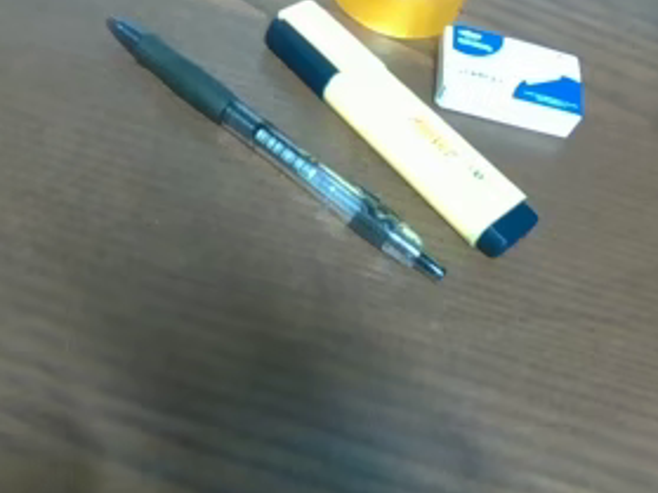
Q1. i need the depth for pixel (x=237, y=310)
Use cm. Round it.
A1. 22 cm

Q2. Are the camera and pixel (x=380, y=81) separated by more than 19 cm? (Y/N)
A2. Y

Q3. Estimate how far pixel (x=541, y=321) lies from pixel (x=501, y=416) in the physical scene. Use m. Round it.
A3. 0.04 m

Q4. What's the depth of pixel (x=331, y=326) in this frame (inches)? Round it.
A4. 9 in

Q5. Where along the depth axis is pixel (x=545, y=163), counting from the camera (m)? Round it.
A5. 0.29 m

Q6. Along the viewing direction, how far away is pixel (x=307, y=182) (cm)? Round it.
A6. 25 cm

